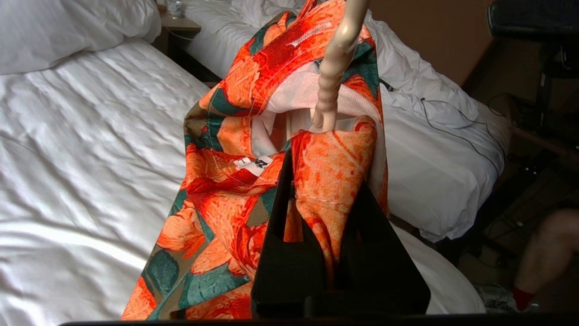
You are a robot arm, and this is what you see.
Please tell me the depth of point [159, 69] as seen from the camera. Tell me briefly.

Point [159, 69] appears at a camera distance of 84.0cm.

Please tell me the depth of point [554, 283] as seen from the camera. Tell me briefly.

Point [554, 283] appears at a camera distance of 106.1cm.

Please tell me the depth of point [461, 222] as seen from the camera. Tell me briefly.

Point [461, 222] appears at a camera distance of 102.7cm.

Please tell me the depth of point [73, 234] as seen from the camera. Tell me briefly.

Point [73, 234] appears at a camera distance of 39.8cm.

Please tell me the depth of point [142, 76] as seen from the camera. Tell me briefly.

Point [142, 76] appears at a camera distance of 78.8cm.

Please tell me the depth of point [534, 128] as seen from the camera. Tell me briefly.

Point [534, 128] appears at a camera distance of 84.1cm.

